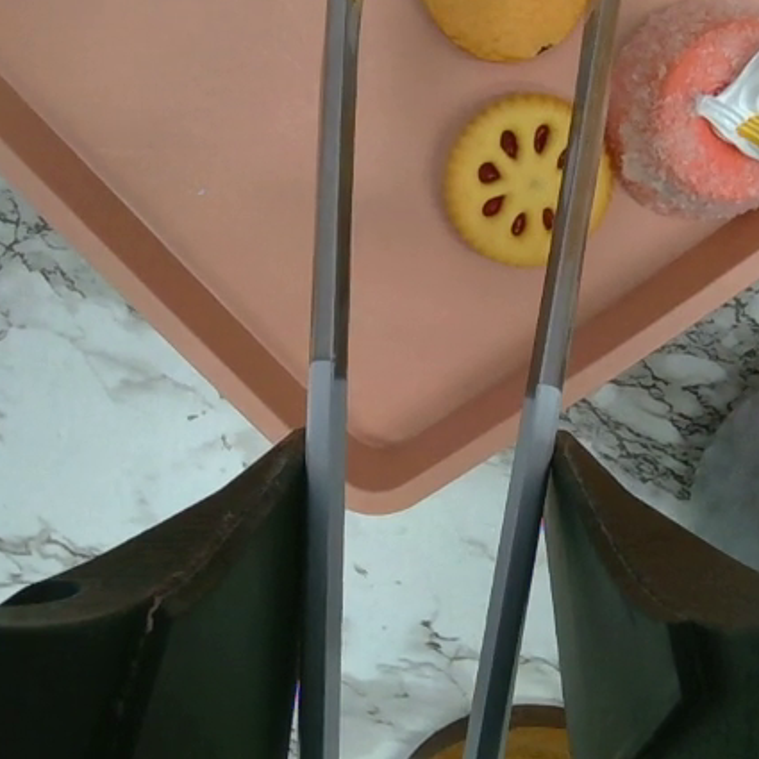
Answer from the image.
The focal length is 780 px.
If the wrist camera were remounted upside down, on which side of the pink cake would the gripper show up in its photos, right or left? Right
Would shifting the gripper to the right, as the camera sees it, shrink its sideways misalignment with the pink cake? Yes
